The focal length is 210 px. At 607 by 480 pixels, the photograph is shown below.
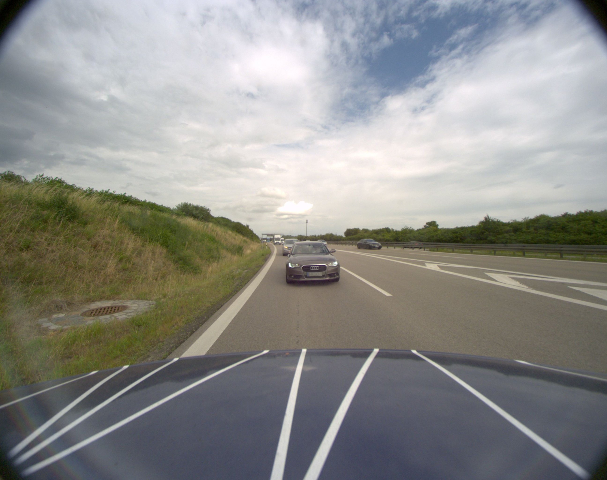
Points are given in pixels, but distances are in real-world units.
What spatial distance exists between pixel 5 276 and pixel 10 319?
1952 millimetres

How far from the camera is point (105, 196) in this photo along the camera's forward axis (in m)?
22.8

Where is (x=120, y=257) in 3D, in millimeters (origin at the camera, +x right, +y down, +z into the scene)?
(-7633, 610, 8815)

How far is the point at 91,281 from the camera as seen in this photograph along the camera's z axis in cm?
682

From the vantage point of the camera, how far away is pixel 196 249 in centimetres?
1640

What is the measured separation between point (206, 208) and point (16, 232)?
54.9 meters

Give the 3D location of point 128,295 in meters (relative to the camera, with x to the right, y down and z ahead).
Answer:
(-5.50, 1.64, 6.65)

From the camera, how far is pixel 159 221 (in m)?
15.9

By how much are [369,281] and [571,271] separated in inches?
374

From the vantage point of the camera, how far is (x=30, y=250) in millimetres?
6189

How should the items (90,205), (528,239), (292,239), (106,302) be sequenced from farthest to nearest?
(528,239)
(292,239)
(90,205)
(106,302)

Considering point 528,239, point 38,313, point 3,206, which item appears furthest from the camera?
point 528,239

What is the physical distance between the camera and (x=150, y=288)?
7.40 metres

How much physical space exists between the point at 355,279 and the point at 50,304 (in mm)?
8625

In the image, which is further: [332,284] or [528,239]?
[528,239]

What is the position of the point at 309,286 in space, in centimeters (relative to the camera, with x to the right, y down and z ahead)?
(15, 156, 755)

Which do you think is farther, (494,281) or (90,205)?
(90,205)

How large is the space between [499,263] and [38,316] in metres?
18.8

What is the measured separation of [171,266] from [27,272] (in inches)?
223

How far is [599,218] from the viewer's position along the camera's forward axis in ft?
85.8

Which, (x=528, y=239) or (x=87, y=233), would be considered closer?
(x=87, y=233)

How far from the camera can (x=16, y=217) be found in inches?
286

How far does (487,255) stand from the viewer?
17993mm
